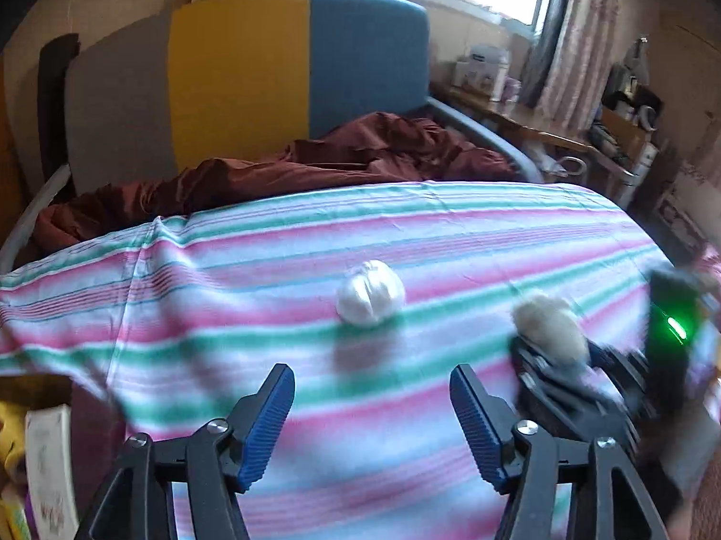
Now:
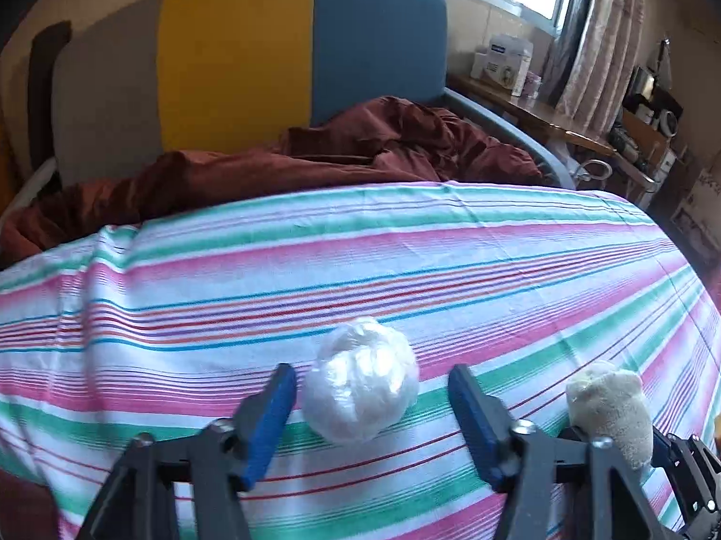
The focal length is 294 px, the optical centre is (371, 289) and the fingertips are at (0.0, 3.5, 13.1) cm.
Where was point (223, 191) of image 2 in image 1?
[257, 190]
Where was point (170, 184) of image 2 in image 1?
[207, 185]
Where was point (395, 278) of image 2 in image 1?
[387, 245]
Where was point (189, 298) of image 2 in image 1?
[246, 259]
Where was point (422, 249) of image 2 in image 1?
[406, 227]
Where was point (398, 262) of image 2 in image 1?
[389, 235]
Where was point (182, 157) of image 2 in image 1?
[222, 163]
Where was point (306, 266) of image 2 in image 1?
[327, 239]
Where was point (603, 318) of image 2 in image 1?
[550, 275]
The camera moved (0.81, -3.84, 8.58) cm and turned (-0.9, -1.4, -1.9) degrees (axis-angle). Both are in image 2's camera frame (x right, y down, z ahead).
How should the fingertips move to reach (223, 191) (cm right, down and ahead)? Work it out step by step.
In image 1: (257, 190)
Lens distortion: too large to triangulate
Estimated depth ≈ 21.8 cm
Right of the camera ≈ -12.6 cm
Down from the camera ≈ -8.4 cm
From the fingertips = (right, down, depth) − fingertips = (-12.6, -8.4, 21.8) − (0.0, 3.5, 13.1) = (-12.6, -11.9, 8.7) cm
Between the fingers? no
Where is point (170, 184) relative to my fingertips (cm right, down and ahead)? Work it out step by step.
In image 1: (207, 185)
Lens distortion: too large to triangulate
Estimated depth ≈ 19.9 cm
Right of the camera ≈ -17.5 cm
Down from the camera ≈ -9.2 cm
From the fingertips = (right, down, depth) − fingertips = (-17.5, -9.2, 19.9) − (0.0, 3.5, 13.1) = (-17.5, -12.7, 6.8) cm
Between the fingers? no
